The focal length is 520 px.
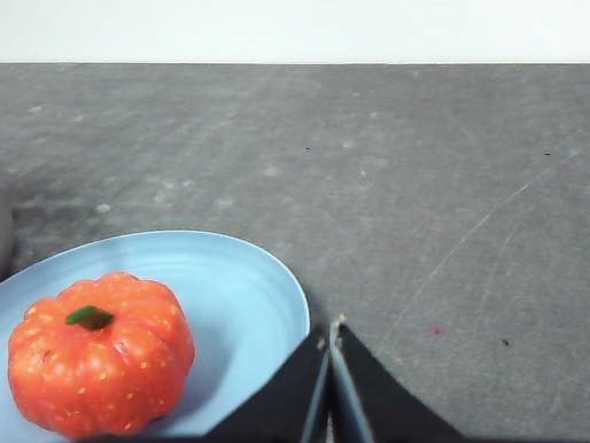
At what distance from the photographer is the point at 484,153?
46.9 centimetres

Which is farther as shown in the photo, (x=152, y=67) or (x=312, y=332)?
(x=152, y=67)

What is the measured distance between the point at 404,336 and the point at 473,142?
0.269 m

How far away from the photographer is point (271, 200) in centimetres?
43.2

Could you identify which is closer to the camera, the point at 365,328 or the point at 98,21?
the point at 365,328

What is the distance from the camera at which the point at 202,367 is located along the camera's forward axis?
282mm

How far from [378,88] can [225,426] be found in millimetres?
605

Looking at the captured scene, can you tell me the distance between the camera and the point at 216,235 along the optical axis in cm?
34.8

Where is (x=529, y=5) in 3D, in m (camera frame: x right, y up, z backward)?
(0.298, 0.275, -0.650)

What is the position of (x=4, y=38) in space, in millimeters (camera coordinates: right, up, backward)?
(-456, 288, -858)

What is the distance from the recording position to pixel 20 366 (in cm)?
22.6

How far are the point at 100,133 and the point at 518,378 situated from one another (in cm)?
49.2

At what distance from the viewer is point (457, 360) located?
270 millimetres

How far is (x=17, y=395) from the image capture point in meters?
0.228

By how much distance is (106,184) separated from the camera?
18.94 inches

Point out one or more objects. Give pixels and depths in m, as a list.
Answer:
- blue plate (247, 290): 0.326 m

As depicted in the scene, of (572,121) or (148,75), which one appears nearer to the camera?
(572,121)

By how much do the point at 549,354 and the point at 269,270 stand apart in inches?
6.55
